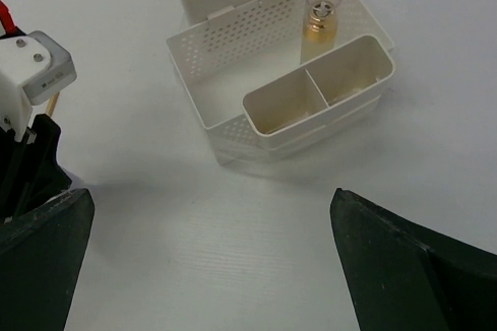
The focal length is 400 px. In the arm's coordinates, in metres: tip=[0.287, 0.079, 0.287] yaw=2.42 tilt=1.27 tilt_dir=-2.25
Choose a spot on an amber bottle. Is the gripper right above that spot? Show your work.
Amber bottle: pixel (323, 12)
Going straight down, the gripper lands at: (254, 273)
Offset right in the image ≈ 0.085 m
Offset up in the image ≈ 0.238 m
Image right, in the arm's axes = (cos(yaw), sin(yaw)) = (cos(2.42), sin(2.42)) = (-0.751, 0.661)
Image up, in the arm's axes = (-sin(yaw), cos(yaw)) = (-0.661, -0.751)
Move = offset right * image right + offset up * image up = 0.085 * (-0.751, 0.661) + 0.238 * (-0.661, -0.751) = (-0.221, -0.123) m
Goal = tip + move = (0.287, 0.079) + (-0.221, -0.123) = (0.066, -0.044) m
Distance to move = sqrt((-0.221)^2 + (-0.123)^2) = 0.253 m
Lined up (within 0.02 m)? 0.253 >= 0.02, so no
